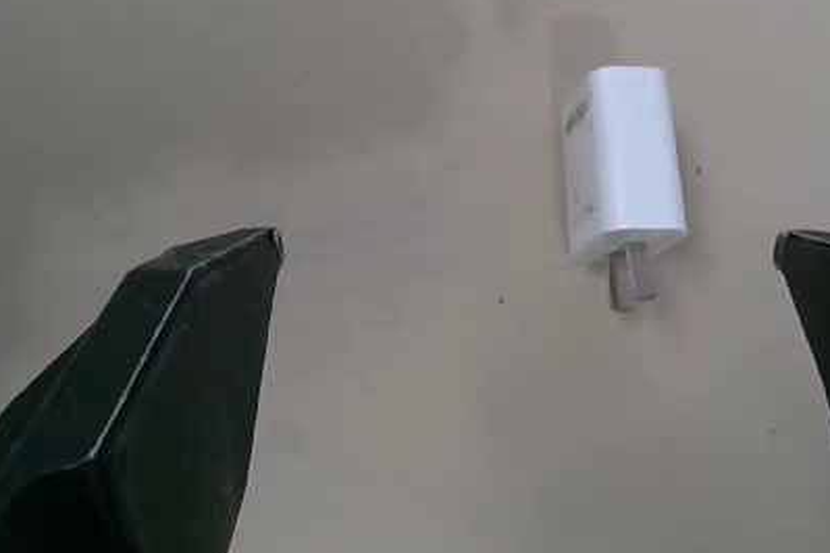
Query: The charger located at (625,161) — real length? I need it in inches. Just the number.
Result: 2.6
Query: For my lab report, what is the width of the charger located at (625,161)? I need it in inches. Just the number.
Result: 1.3
